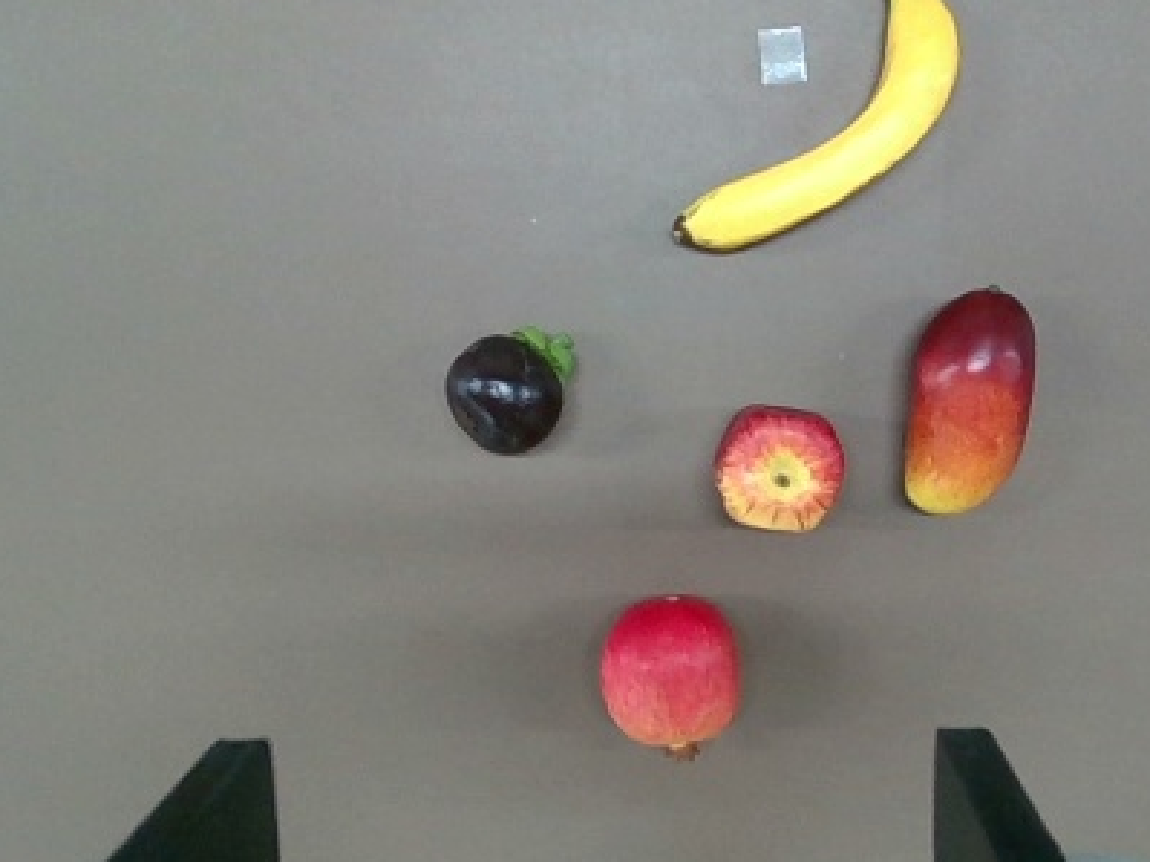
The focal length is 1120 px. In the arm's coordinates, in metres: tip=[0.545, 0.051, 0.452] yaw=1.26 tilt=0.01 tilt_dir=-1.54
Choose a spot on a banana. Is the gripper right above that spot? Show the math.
Banana: at (773, 200)
Spot straight below the gripper: (674, 372)
Error right in the picture ≈ 0.054 m
Error up in the picture ≈ 0.093 m
Picture right, in the arm's axes = (cos(yaw), sin(yaw)) = (cos(1.26), sin(1.26)) = (0.306, 0.952)
Picture up, in the arm's axes = (-sin(yaw), cos(yaw)) = (-0.952, 0.306)
Move = error right × picture right + error up × picture up = 0.054 × (0.306, 0.952) + 0.093 × (-0.952, 0.306) = (-0.072, 0.080) m
Goal = tip + move = (0.545, 0.051) + (-0.072, 0.080) = (0.473, 0.131) m
Distance to move = √((-0.072)² + 0.080²) = 0.108 m
Lined up (within 0.02 m)? 0.108 ≥ 0.02, so no
